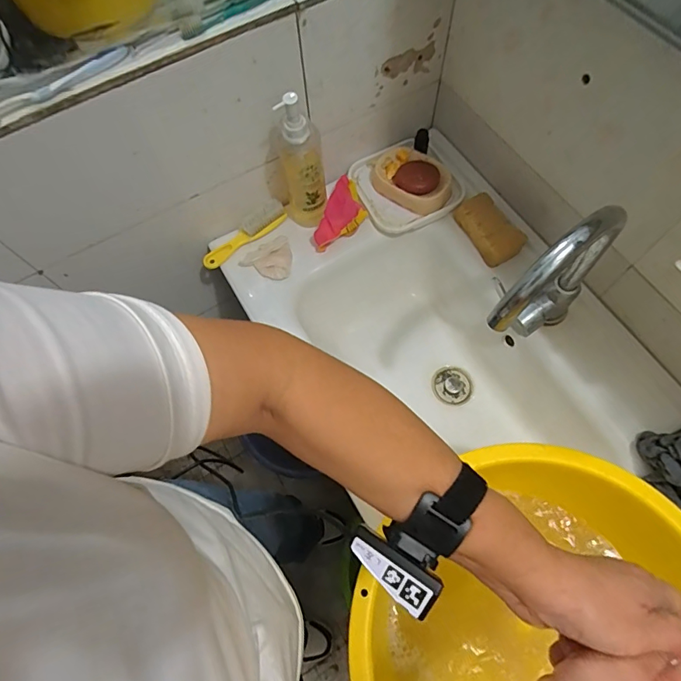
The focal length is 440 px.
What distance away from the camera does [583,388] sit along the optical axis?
2.186ft

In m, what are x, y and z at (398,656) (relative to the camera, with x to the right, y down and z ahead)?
(0.066, 0.361, 0.507)

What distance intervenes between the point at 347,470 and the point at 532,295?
0.24m

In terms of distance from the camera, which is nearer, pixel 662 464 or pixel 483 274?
pixel 662 464

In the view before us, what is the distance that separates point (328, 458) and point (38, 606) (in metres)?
0.17

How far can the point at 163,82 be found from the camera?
515 millimetres

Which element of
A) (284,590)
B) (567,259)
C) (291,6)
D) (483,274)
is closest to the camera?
(567,259)

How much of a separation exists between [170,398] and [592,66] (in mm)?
590

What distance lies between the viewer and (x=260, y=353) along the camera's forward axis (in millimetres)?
279

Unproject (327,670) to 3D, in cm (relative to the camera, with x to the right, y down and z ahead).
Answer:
(-3.6, 89.8, 120.7)

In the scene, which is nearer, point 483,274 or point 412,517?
point 412,517

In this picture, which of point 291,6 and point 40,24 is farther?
point 40,24

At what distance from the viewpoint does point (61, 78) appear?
0.47m

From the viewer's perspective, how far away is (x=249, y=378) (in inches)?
10.47

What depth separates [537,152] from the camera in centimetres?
64.8

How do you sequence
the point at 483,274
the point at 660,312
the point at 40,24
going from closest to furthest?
the point at 660,312 < the point at 483,274 < the point at 40,24

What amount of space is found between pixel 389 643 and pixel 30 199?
69.2cm

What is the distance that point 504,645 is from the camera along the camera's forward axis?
517mm

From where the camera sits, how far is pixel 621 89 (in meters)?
0.50

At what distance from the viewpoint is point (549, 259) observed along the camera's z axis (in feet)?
1.30

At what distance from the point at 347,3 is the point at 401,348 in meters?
0.52

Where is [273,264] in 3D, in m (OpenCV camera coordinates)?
(-0.110, -0.125, 0.732)

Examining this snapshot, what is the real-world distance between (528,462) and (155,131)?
59.2 centimetres
